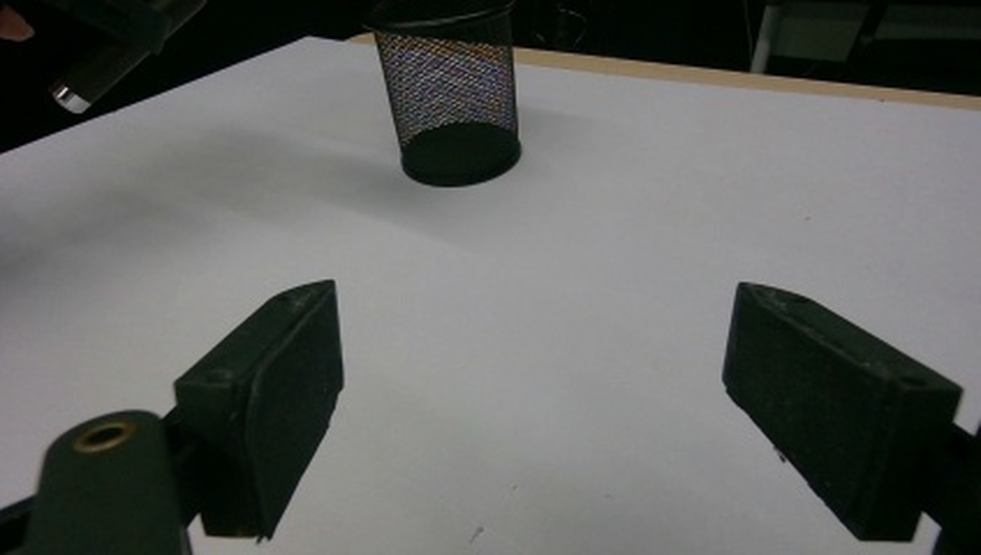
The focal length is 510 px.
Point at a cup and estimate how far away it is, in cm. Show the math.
Position in the image: (452, 98)
Edge pixels: (388, 95), (515, 89)
Apparent span = sqrt((515 - 388)^2 + (95 - 89)^2) = 127 px
Actual span ≈ 7.6 cm
Depth = focal length * actual span / apparent span = 510 * 7.6 / 127 = 30.5 cm
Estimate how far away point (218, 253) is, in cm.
29.1
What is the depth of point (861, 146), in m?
0.309
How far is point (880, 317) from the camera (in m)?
0.209
